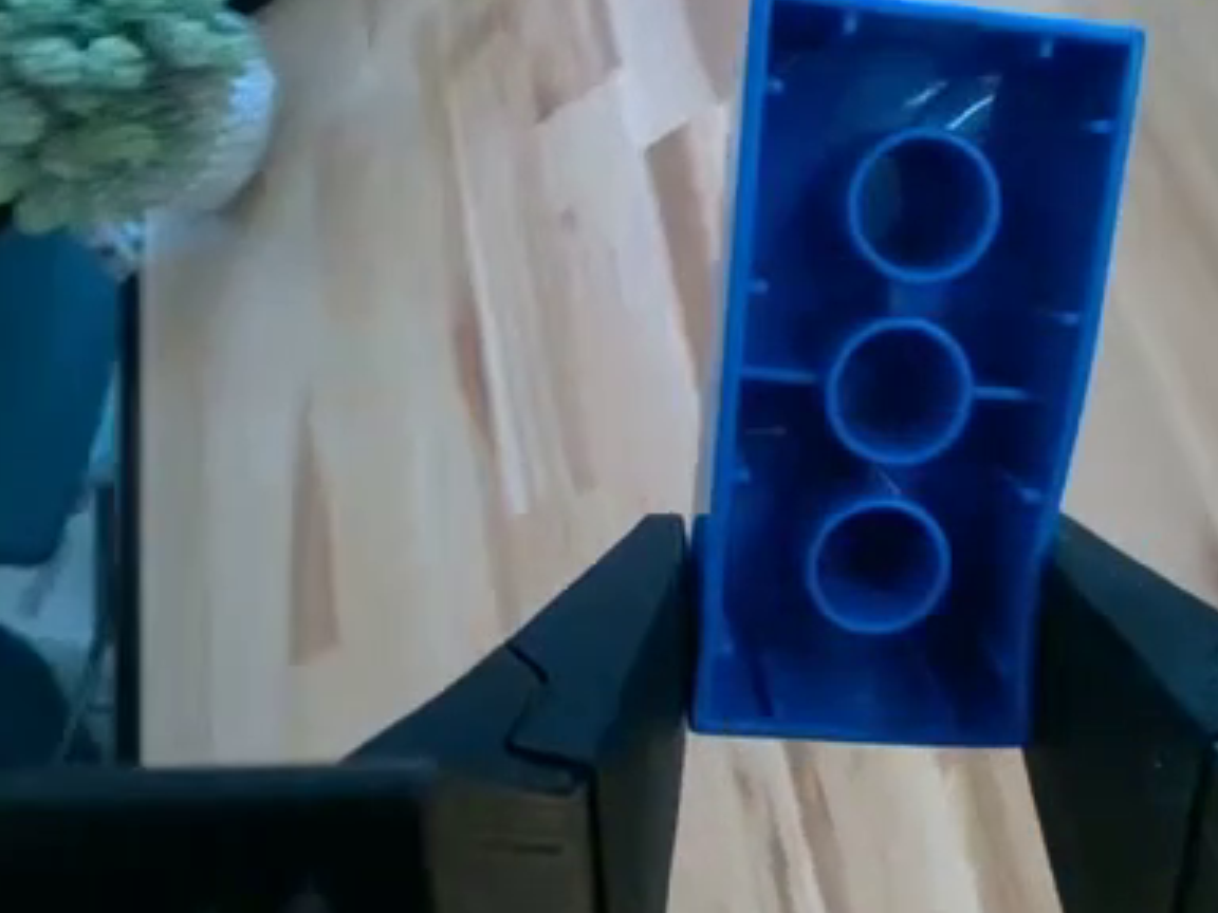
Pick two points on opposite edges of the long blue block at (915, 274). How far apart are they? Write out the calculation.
Actual span ≈ 6.2 cm
Opposite edges: (858, 740), (949, 7)
Span in pixels = √((949 - 858)² + (740 - 7)²) = 739 px
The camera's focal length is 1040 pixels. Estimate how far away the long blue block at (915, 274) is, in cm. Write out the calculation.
Depth = focal length · actual span / span in pixels = 1040 · 6.2 / 739 = 8.7 cm
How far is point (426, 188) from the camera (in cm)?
43.8
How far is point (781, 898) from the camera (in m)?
0.284
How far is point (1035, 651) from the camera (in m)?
0.086
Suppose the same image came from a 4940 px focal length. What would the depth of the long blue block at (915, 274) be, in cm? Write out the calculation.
Depth = focal length · actual span / span in pixels = 4940 · 6.2 / 739 = 41.4 cm
